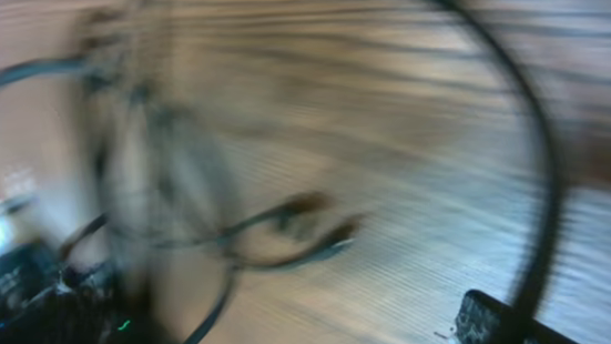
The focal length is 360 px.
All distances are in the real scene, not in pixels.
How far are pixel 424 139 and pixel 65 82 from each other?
31.5 cm

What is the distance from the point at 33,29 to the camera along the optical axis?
1.006 feet

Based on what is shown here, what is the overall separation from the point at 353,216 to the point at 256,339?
0.154 meters

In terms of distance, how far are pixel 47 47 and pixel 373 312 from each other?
1.115 feet

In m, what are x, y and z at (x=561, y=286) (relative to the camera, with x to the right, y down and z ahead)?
(0.081, 0.037, 0.118)

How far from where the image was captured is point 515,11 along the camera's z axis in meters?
0.099

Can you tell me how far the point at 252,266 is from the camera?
0.747 ft

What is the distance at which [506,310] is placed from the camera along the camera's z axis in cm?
8.0

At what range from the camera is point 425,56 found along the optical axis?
11.7 cm

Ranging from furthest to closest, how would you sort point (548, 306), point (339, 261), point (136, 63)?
point (136, 63)
point (339, 261)
point (548, 306)

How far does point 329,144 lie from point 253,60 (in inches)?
2.05

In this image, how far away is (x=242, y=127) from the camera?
0.183 meters

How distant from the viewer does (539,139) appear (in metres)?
0.107

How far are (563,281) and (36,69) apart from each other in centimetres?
43.5

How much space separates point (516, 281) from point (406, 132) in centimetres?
6.3

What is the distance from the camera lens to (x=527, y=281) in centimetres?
12.4

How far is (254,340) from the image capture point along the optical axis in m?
0.263

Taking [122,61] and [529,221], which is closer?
[529,221]

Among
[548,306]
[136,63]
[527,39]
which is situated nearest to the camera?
[527,39]

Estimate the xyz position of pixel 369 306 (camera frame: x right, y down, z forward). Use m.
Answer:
(0.031, 0.065, 0.175)

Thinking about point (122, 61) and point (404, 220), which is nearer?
point (404, 220)

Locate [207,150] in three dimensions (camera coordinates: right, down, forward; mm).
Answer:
(-58, -13, 209)
